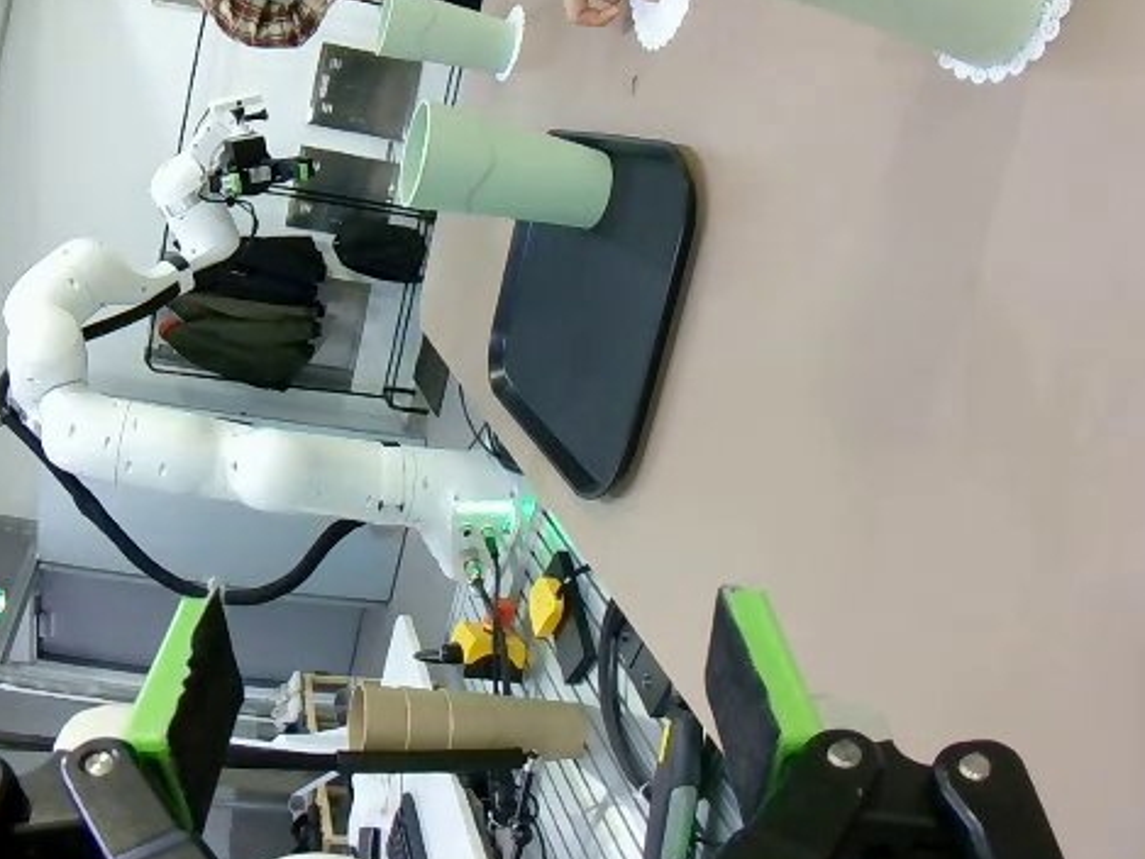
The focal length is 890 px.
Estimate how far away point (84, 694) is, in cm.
367.1
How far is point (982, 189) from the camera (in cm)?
32.4
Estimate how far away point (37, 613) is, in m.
4.924
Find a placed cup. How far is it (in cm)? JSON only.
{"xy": [469, 162], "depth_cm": 65.0}
